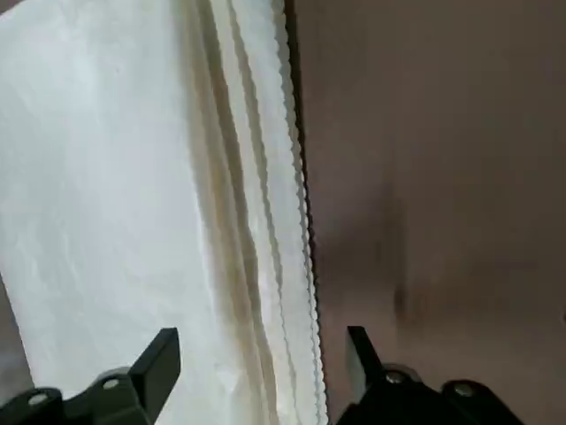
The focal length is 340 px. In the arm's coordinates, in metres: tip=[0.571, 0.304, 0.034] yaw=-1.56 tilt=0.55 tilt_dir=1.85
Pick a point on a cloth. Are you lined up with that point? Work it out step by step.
Cloth: pixel (133, 177)
Where the gripper would land: (296, 305)
Error right in the picture ≈ -0.114 m
Error up in the picture ≈ 0.061 m
Picture right, in the arm's axes = (cos(yaw), sin(yaw)) = (cos(-1.56), sin(-1.56)) = (0.011, -1.000)
Picture up, in the arm's axes = (-sin(yaw), cos(yaw)) = (1.000, 0.011)
Move = error right · picture right + error up · picture up = -0.114 · (0.011, -1.000) + 0.061 · (1.000, 0.011) = (0.060, 0.115) m
New position = tip + move = (0.571, 0.304) + (0.060, 0.115) = (0.631, 0.419) m
Length of the move = √(0.060² + 0.115²) = 0.130 m
Lined up (within 0.02 m)? 0.130 ≥ 0.02, so no
